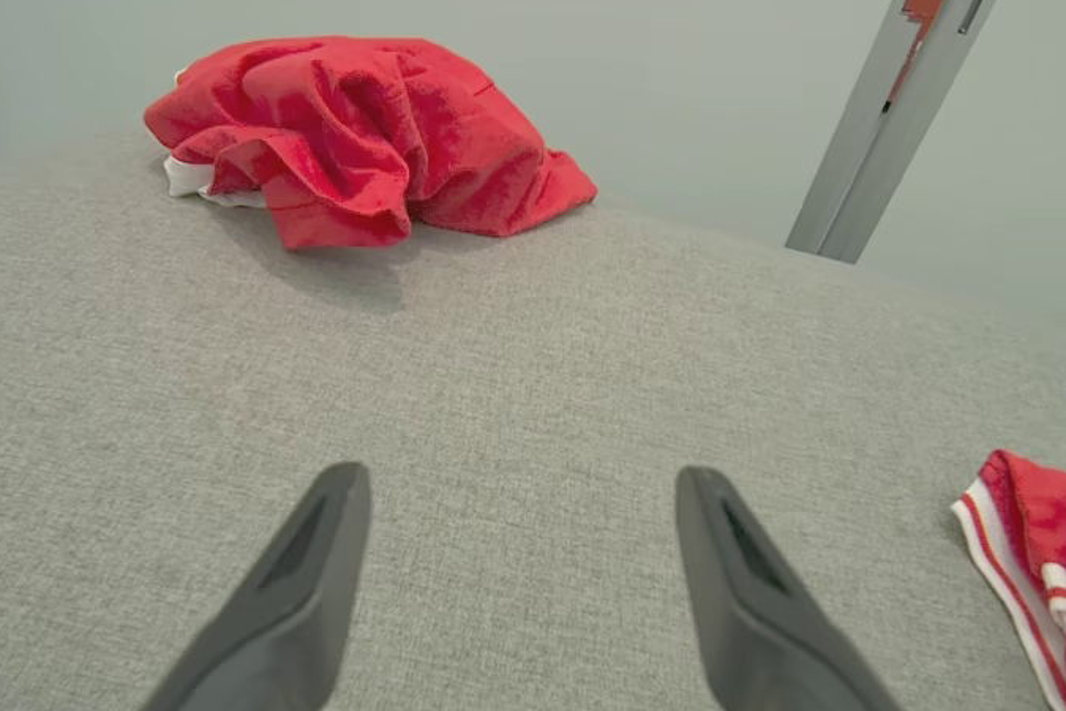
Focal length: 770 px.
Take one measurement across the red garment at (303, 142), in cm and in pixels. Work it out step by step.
Physical size ≈ 16.8 cm
Endpoints: (167, 148), (540, 134)
Size in the image = sqrt((540 - 167)^2 + (148 - 134)^2) = 373 px
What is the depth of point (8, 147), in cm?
81.3
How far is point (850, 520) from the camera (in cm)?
25.7
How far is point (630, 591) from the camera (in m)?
0.223
